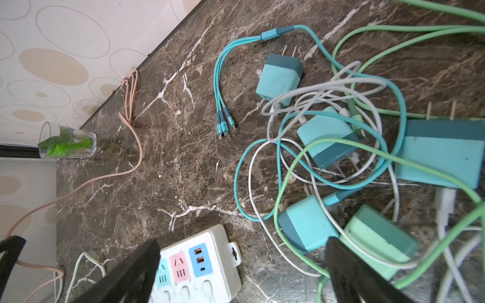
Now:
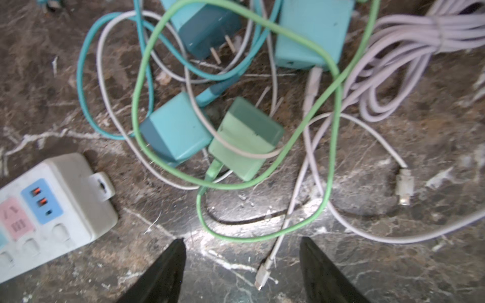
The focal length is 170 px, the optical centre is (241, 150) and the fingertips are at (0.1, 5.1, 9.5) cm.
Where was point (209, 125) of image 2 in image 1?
[337, 226]
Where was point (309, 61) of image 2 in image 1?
[440, 184]
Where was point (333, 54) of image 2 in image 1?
[469, 182]
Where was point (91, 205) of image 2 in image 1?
[229, 270]
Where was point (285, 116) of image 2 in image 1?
[411, 221]
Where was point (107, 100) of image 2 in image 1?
[251, 192]
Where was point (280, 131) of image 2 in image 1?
[414, 243]
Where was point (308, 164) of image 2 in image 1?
[452, 279]
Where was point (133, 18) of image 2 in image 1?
[275, 142]
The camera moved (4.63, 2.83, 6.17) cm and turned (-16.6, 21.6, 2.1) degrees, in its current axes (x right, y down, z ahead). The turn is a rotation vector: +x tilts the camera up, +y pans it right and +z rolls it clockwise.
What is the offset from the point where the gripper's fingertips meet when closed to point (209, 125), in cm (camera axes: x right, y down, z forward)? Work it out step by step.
In image 1: (337, 226)
Lens distortion: small
Corrected for the turn = (337, 226) rotated by (16.6, -21.6, -2.1) degrees = (262, 165)
Parallax in x = 262 - 209 = 53 px
Pixels from centre = 262 - 241 = 21 px
Depth = (focal length · move right - pixels from centre · move ahead) / parallax = (170 · 4.63 - 21 · 6.17) / 53 = (787.1 - 129.57) / 53 = 657.53 / 53 = 12.4 cm
Right of the camera = (x - centre x) · depth / focal length = (209 - 241) · 12.4 / 170 = -2.3 cm
Down from the camera = (y - centre y) · depth / focal length = (125 - 150) · 12.4 / 170 = -1.8 cm
Offset = (right, down, depth) - fingertips = (-2.3, -1.8, 12.4) - (0.1, 5.1, 9.5) = (-2.4, -6.9, 2.9) cm
Would the fingertips close on that exact spot? no
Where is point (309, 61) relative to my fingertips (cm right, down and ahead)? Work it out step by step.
In image 1: (440, 184)
Lens distortion: small, but non-square pixels can throw off triangulation
Estimated depth ≈ 10.6 cm
Right of the camera ≈ 4.2 cm
Down from the camera ≈ -5.2 cm
Offset = (right, down, depth) - fingertips = (4.2, -5.2, 10.6) - (0.1, 5.1, 9.5) = (4.1, -10.3, 1.1) cm
Would the fingertips close on that exact spot? no
